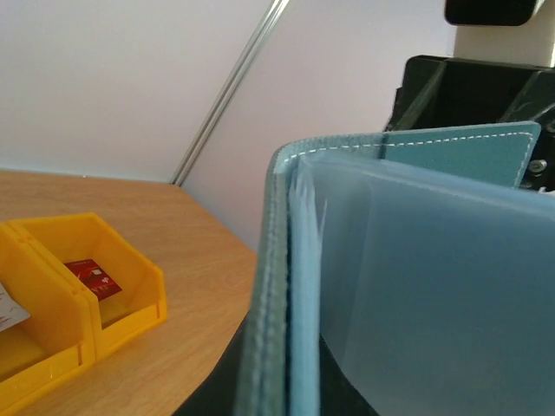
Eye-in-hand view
Checking the point at [216, 15] against the point at [13, 191], the one with less depth is the point at [13, 191].
The distance from the camera to the point at [82, 277] comes out to forty-three centimetres.
Between the point at [229, 158] and the point at [48, 302], the greater distance from the camera belongs to the point at [229, 158].
Between the point at [101, 55] and the point at [111, 369], the one more in the foreground is the point at [111, 369].
Straight-line distance, the point at [101, 55] to the point at [216, 15]: twenty-nine centimetres.
The estimated distance from the point at [82, 277] to the point at [48, 302] is nine centimetres.
